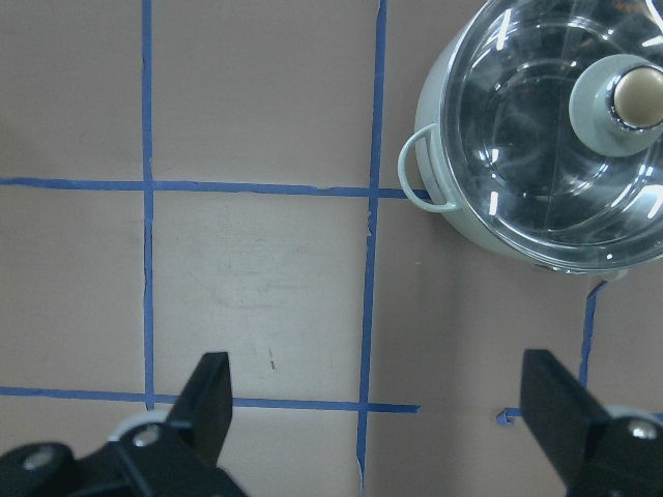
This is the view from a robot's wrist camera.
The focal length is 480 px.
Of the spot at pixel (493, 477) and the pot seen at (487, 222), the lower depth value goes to the pot seen at (487, 222).
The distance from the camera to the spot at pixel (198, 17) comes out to 19.4 inches.
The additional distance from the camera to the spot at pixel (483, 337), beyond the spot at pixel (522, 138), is 4.3 inches.
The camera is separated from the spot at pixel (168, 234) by 19.9 inches.
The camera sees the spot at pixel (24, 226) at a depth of 20.0 inches.
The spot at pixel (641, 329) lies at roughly 20.0 inches from the camera.
